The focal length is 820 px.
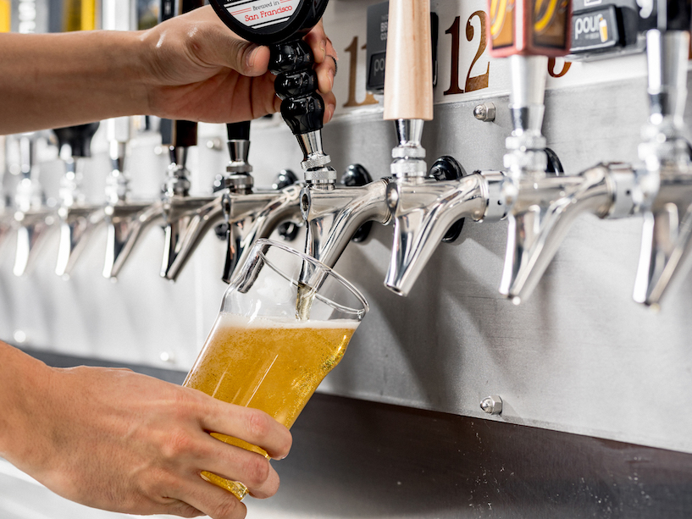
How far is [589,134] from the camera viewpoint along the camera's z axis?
0.64 metres

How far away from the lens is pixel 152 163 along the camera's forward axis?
1118 millimetres

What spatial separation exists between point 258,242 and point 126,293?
0.65 metres

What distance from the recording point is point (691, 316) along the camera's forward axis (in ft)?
1.93

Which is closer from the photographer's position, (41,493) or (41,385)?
(41,385)

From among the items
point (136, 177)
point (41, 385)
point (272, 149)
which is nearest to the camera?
point (41, 385)

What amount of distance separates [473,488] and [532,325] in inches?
6.4

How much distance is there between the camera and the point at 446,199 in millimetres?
570

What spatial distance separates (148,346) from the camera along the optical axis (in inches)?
44.7

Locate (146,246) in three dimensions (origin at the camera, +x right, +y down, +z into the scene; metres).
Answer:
(-0.28, -0.02, 1.14)

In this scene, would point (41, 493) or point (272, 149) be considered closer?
point (272, 149)

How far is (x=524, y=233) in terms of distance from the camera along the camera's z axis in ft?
1.65

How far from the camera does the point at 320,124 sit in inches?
26.3

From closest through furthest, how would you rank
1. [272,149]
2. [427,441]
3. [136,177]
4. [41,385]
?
1. [41,385]
2. [427,441]
3. [272,149]
4. [136,177]

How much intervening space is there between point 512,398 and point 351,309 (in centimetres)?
21

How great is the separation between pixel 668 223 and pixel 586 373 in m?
0.22

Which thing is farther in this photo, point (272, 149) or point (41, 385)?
point (272, 149)

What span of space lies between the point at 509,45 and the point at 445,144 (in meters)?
0.25

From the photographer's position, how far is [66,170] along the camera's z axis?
1137 millimetres

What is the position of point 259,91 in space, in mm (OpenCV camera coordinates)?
(-87, -168, 819)

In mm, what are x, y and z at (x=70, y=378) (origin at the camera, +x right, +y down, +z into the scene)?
(-182, 79, 541)

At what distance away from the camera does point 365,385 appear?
85cm

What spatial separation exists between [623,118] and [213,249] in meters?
0.57
